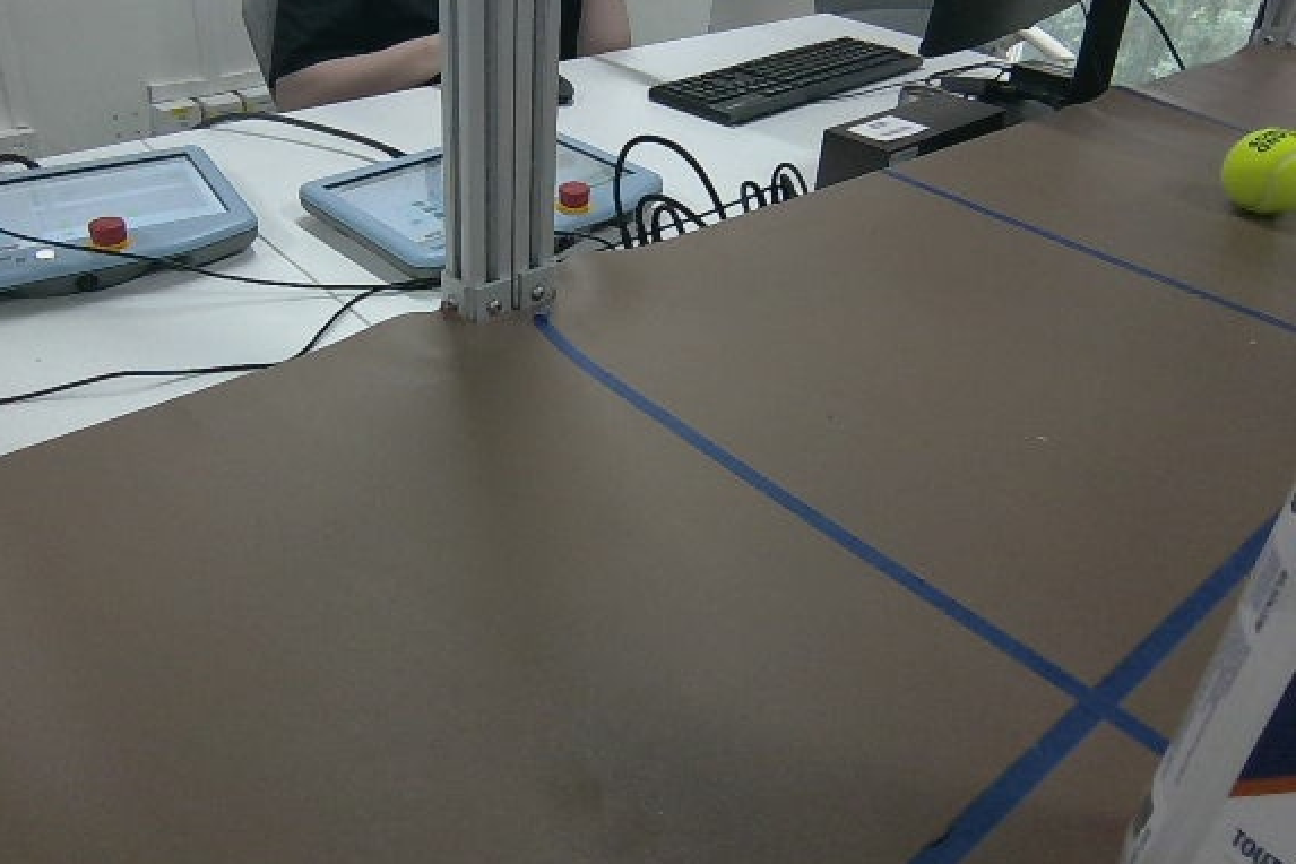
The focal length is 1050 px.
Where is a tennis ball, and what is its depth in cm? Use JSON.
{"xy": [1258, 173], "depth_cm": 80.7}
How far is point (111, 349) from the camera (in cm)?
78.1
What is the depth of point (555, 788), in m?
0.360
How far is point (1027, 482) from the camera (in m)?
0.518
